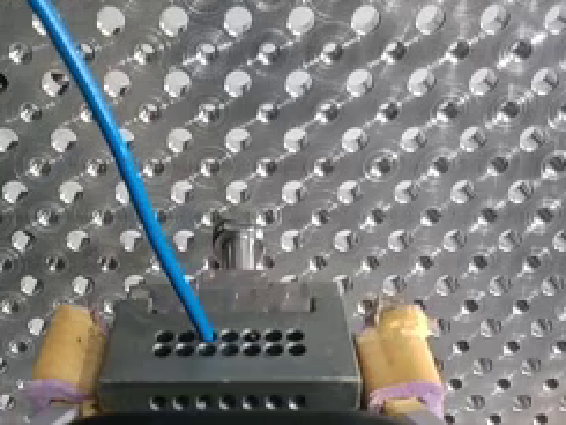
**Question:** I'm wondering how far the spot at pixel (477, 144) is from the spot at pixel (21, 105). Give it in mm. Reply in plain English.
**Answer:** Going straight from the spot at pixel (21, 105) to the spot at pixel (477, 144) covers 157 millimetres.

**Question:** What's the depth to the spot at pixel (518, 377) (mm)? Reply in plain English.
**Answer:** The spot at pixel (518, 377) appears at a camera distance of 302 millimetres.

**Question:** Is it more than 550 millimetres from the camera to the spot at pixel (477, 144)?
**Answer:** No.

**Question:** From where this photo was taken, how far away is the spot at pixel (564, 179) (mm)? Reply in plain English.
**Answer:** Seen from the camera, the spot at pixel (564, 179) lies at a depth of 258 millimetres.

**Question:** So how far away from us is the spot at pixel (21, 105) in this picture (mm)? Reply in plain English.
**Answer:** The estimated depth of the spot at pixel (21, 105) from the camera is 231 millimetres.

**Question:** Distance of the spot at pixel (190, 28) from the lens (mm)? Reply in plain English.
**Answer:** Along the camera's viewing axis, the spot at pixel (190, 28) is 223 millimetres out.

**Question:** How far is the spot at pixel (518, 377) from the spot at pixel (396, 38) (mm)? Reply in plain English.
**Answer:** The real-world distance between the spot at pixel (518, 377) and the spot at pixel (396, 38) is approximately 158 millimetres.

**Question:** What's the length of the vector from the spot at pixel (564, 179) to the spot at pixel (190, 28) (mm)? Reply in plain English.
**Answer:** The spot at pixel (564, 179) and the spot at pixel (190, 28) are 143 millimetres apart.

